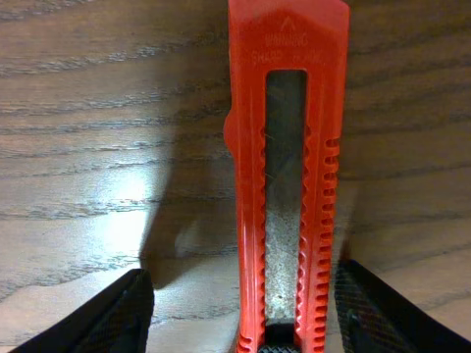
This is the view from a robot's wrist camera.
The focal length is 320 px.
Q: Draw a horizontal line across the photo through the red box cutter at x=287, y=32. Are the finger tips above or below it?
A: below
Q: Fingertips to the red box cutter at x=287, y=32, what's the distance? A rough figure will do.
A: 7 centimeters
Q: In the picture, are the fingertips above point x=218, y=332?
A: yes
